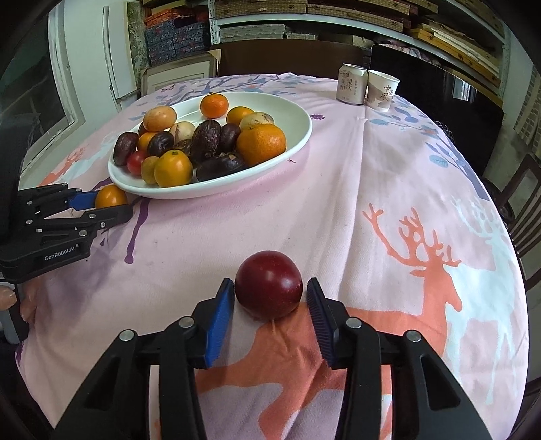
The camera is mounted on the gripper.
Is the dark red plum at [269, 284] nearer the camera than the point at [340, 104], or is it the reverse? Answer in a sentence. Comparing the dark red plum at [269, 284] with the point at [340, 104], the nearer to the camera is the dark red plum at [269, 284].
Give me the range from the camera to the point at [268, 193]. Use inches. Answer in a sentence. From the lens, the point at [268, 193] is about 7.4 in away.
Could you estimate how far the point at [167, 263] is from the camera? Use inches. Answer in a sentence. The estimated depth of the point at [167, 263] from the camera is 5.6 in.
